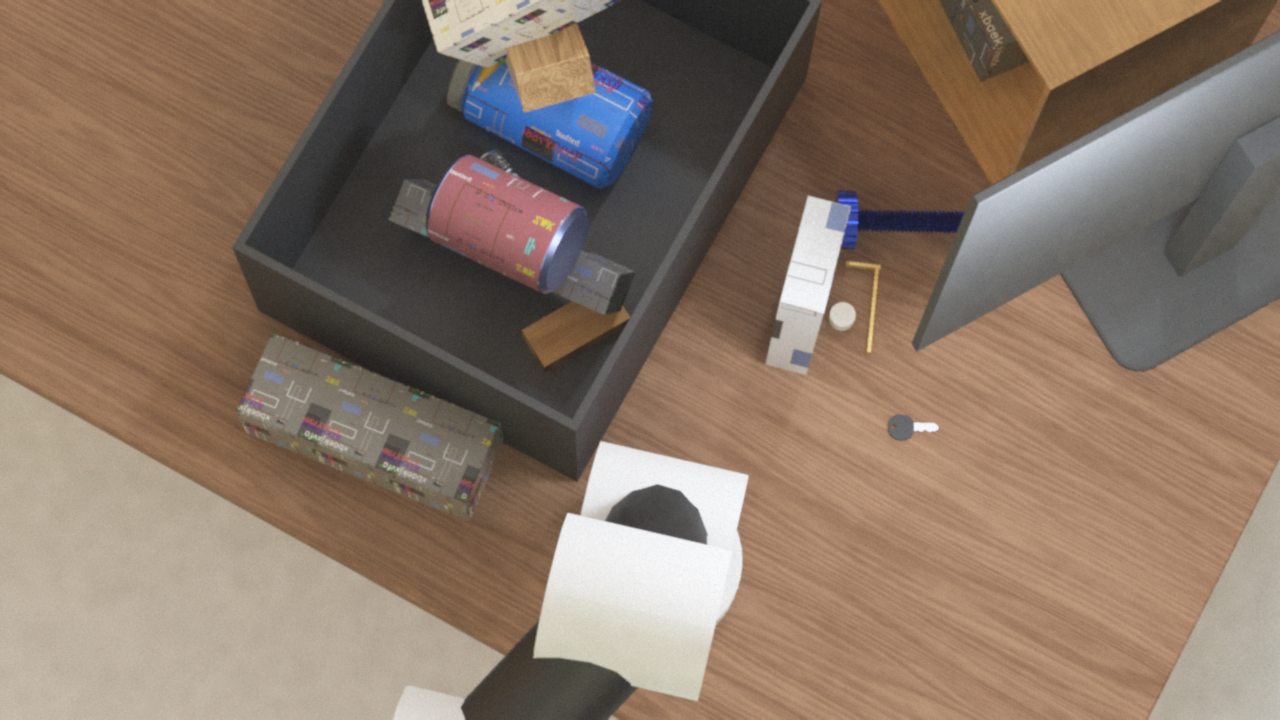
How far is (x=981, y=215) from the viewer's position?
1.795 m

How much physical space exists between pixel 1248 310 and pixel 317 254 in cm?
77.0

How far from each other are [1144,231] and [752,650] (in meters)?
0.481

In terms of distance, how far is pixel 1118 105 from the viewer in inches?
86.20

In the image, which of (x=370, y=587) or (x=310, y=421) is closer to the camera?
(x=310, y=421)

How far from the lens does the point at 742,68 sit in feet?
7.577

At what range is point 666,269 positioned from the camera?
208.6cm

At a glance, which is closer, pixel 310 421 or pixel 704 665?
pixel 704 665

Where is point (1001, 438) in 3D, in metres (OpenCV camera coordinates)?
(0.295, 0.064, 2.230)

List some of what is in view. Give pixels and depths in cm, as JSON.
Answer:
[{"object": "box", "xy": [370, 426], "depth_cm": 215.0}, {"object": "bolt", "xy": [893, 220], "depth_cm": 224.5}]

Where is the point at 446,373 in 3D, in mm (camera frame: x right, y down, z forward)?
(-149, 10, 2099)

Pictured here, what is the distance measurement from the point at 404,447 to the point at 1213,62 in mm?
727

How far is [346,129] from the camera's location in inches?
86.52

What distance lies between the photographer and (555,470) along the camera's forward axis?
2.216 m

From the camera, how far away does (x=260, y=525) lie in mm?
2864

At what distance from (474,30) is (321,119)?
138 mm

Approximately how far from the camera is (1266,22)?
2332mm

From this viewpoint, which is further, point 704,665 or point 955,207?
point 955,207
